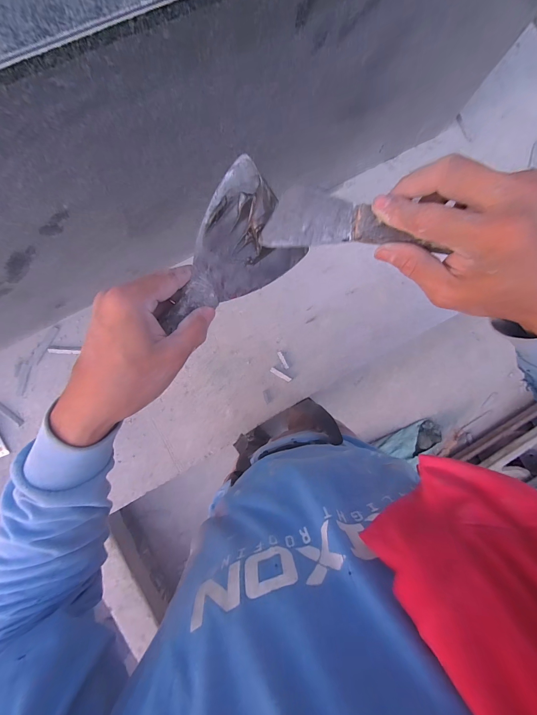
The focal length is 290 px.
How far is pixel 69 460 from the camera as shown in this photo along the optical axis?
196 mm

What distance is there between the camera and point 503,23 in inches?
19.68

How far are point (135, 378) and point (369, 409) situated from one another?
1484mm

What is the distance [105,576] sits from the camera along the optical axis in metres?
1.107

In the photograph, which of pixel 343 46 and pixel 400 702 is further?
pixel 343 46

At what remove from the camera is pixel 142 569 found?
1.228 metres

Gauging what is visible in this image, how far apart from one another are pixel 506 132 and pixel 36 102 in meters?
1.059

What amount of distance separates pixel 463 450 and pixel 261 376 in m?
1.406

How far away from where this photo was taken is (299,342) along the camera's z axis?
2.252 ft

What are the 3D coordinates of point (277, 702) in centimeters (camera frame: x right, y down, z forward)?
(0.5, 16.8, 14.1)

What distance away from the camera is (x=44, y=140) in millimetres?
300

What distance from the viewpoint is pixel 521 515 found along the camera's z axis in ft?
0.554

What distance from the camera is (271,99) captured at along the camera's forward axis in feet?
1.289

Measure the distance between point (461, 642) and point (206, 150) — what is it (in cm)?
53.9

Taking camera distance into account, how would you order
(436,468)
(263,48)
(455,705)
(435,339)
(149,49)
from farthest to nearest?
1. (435,339)
2. (263,48)
3. (149,49)
4. (436,468)
5. (455,705)

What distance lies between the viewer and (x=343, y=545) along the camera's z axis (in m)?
0.208

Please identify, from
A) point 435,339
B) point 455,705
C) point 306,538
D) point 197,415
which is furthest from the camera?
point 435,339

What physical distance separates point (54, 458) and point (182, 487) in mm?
1369

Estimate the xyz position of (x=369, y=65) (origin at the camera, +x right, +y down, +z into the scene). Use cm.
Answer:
(15.1, -43.9, 43.5)

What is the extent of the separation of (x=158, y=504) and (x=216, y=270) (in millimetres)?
1416

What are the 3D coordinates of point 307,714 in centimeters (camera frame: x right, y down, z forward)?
(1.8, 16.5, 13.4)

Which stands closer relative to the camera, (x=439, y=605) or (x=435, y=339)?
(x=439, y=605)

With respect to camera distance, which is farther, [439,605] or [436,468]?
[436,468]
